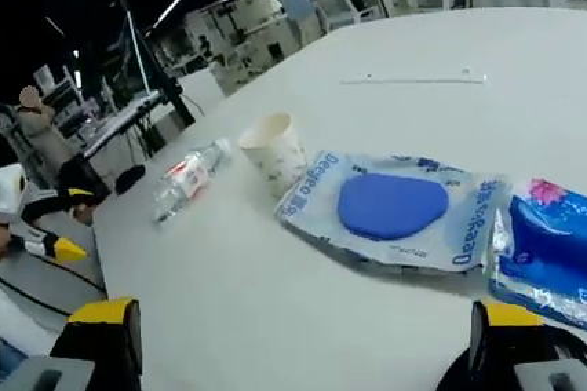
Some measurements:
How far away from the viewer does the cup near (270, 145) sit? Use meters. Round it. Around 0.29 m.
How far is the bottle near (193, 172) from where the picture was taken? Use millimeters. Around 425 mm.
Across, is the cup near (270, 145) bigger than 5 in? No.
